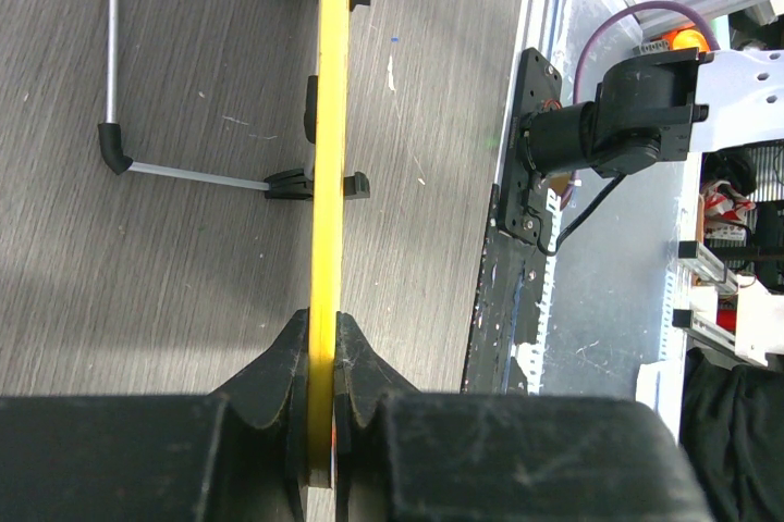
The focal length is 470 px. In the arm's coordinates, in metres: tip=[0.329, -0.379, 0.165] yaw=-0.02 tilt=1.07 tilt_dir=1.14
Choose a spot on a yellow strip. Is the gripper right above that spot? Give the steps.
Yellow strip: pixel (329, 261)
Spot straight below the gripper: (174, 308)
Gap right in the picture ≈ -0.024 m, ignoring height (the point only appears right of the landing spot because of the viewpoint)
Gap up in the picture ≈ 0.016 m
Picture right, in the arm's axes = (cos(yaw), sin(yaw)) = (cos(-0.02), sin(-0.02)) = (1.000, -0.020)
Picture up, in the arm's axes = (-sin(yaw), cos(yaw)) = (0.020, 1.000)
Move = gap right · picture right + gap up · picture up = -0.024 · (1.000, -0.020) + 0.016 · (0.020, 1.000) = (-0.024, 0.016) m
Goal = tip + move = (0.329, -0.379) + (-0.024, 0.016) = (0.305, -0.363) m
Length of the move = √((-0.024)² + 0.016²) = 0.029 m
Lined up (within 0.02 m)? 0.029 ≥ 0.02, so no
